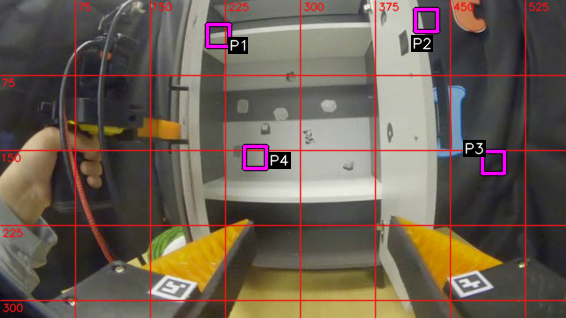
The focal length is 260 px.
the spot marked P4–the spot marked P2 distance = 80.5 cm
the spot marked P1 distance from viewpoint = 51.2 cm
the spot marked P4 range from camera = 81.9 cm
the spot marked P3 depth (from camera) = 69.8 cm
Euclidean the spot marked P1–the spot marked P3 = 100.2 cm
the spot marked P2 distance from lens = 65.6 cm
